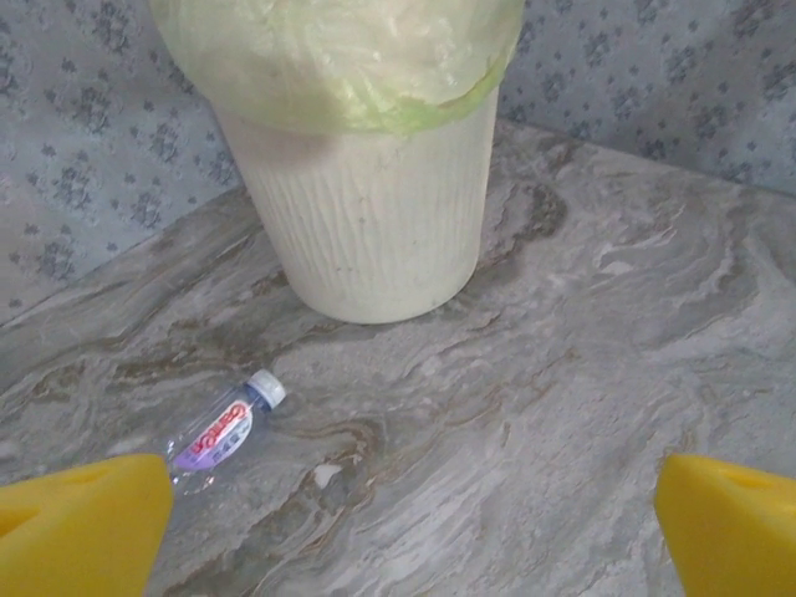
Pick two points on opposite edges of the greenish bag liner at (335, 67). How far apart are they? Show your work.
Actual span ≈ 21.3 cm
Opposite edges: (180, 67), (505, 67)
Span in the image = 505 - 180 = 325 px
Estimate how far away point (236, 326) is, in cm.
50.4
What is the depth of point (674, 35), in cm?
62.2
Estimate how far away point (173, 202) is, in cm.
63.1
